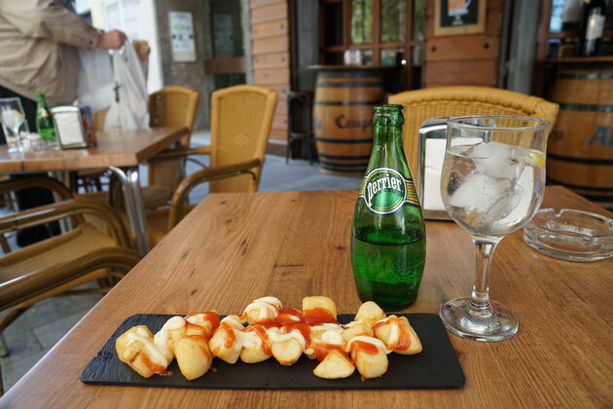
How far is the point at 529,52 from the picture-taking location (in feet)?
10.8

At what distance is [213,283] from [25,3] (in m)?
2.01

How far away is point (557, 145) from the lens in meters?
2.57

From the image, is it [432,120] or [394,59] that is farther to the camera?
[394,59]

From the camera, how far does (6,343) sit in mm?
1731

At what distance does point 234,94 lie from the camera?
206 centimetres

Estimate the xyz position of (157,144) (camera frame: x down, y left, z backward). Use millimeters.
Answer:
(-261, 650, -1874)

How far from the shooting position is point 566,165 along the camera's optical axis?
2.54 metres

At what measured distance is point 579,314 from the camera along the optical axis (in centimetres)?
51

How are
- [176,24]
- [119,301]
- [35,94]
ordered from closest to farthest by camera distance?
1. [119,301]
2. [35,94]
3. [176,24]

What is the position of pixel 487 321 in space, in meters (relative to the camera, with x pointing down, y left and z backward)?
(0.13, -0.20, -0.48)

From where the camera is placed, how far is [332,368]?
40 centimetres

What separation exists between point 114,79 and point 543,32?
304 centimetres

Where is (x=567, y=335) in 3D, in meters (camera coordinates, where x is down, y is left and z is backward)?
(0.14, -0.28, -0.46)

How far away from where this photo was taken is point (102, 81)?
2406 millimetres

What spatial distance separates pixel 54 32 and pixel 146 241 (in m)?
1.21

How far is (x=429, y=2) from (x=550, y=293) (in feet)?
11.8

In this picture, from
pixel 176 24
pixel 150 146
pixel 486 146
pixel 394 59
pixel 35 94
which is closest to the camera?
pixel 486 146

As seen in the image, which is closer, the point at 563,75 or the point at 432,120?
the point at 432,120

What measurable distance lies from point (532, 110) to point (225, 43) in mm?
8461

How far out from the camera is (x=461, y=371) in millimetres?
403

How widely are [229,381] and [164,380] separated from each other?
6 cm

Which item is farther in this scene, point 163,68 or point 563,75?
point 163,68
